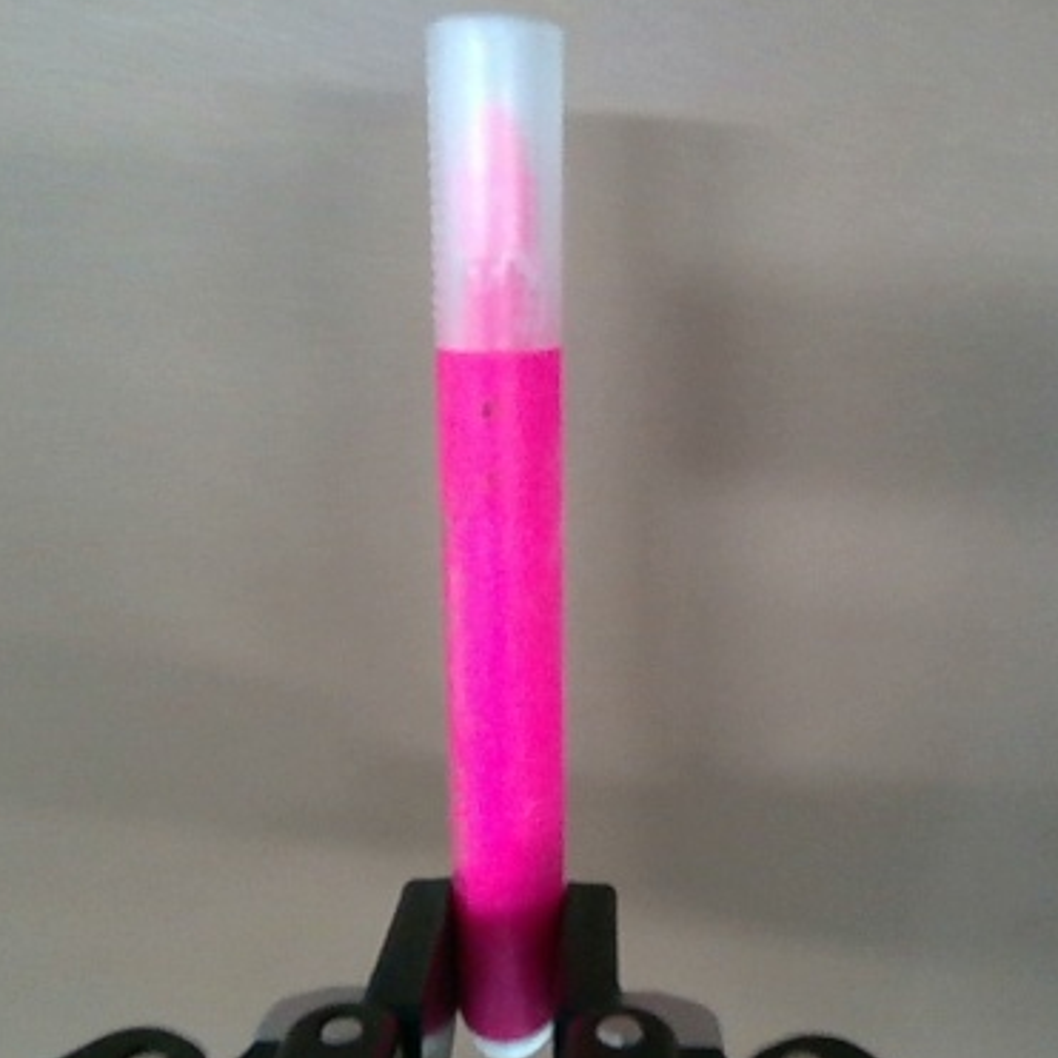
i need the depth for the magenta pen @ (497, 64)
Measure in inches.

4.6

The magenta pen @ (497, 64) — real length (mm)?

128

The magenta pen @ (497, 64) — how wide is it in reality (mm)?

14

